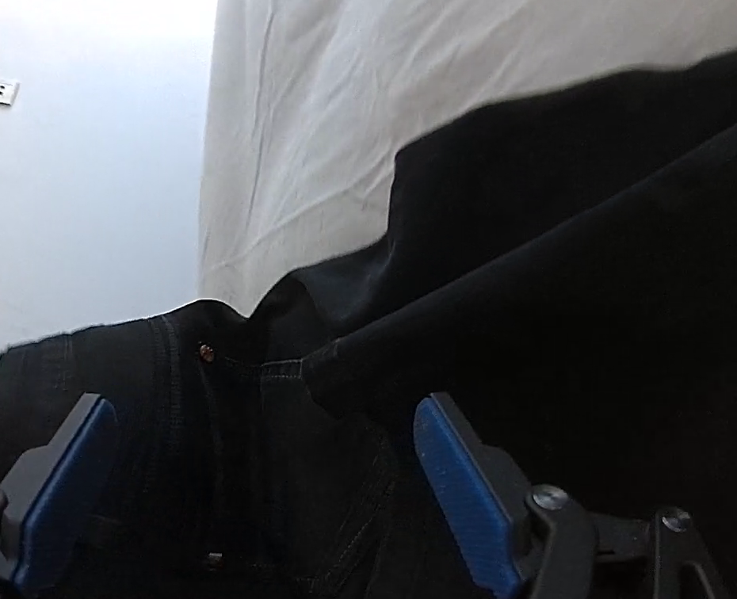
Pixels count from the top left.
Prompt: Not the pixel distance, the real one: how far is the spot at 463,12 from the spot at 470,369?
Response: approx 17.7 cm

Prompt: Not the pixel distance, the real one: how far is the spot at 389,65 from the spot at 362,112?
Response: approx 3.4 cm

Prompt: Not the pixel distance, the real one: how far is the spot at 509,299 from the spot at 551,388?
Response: approx 3.3 cm

